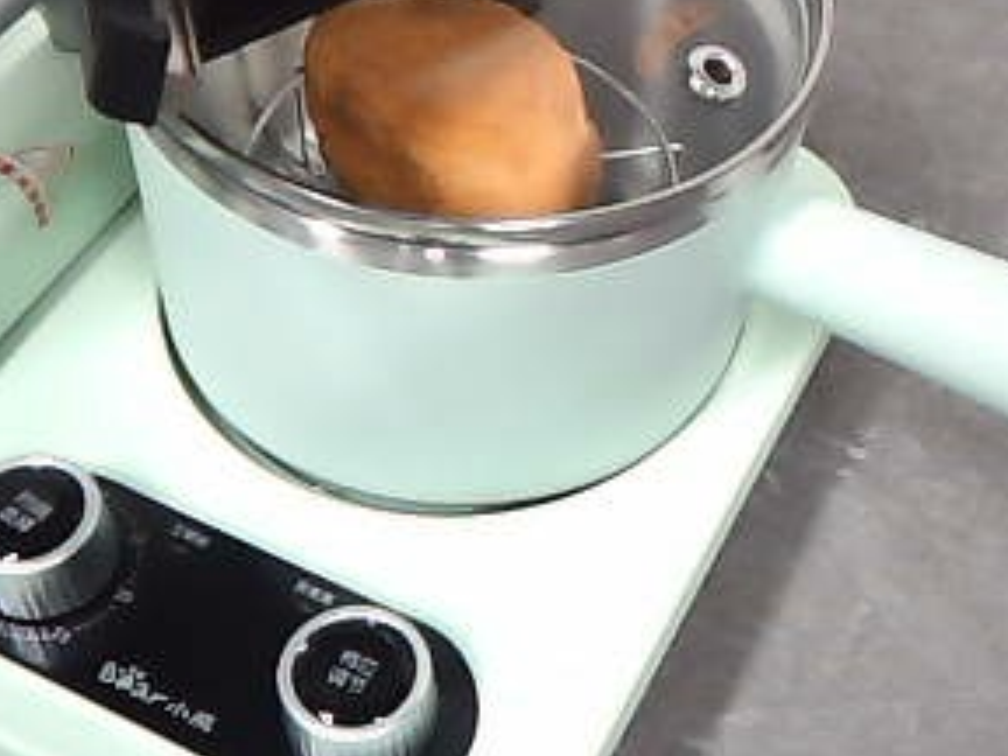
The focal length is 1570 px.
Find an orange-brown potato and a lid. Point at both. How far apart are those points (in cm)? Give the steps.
Orange-brown potato: at (446, 96), depth ~ 34.2 cm
Lid: at (694, 8), depth ~ 37.5 cm
Offset across the image ~ 6.5 cm
Depth offset = 37.5 - 34.2 = 3.3 cm
Distance = sqrt(offset across the image**2 + depth offset**2) = sqrt(6.5**2 + 3.3**2) = 7.3 cm
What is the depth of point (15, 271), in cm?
40.0
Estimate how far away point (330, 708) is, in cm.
32.9
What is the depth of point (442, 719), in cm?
34.7
